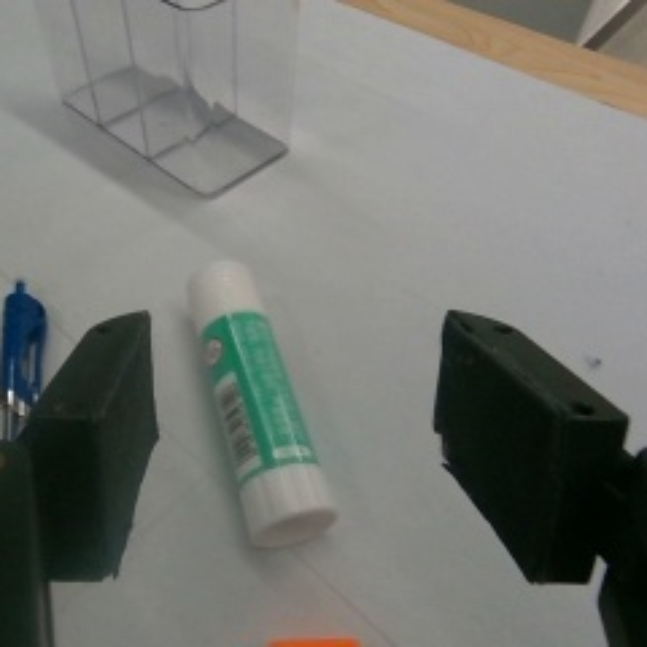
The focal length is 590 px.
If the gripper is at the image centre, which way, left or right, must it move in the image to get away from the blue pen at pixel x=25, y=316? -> Right.
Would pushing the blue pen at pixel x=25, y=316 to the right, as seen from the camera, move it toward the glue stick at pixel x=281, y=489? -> Yes.
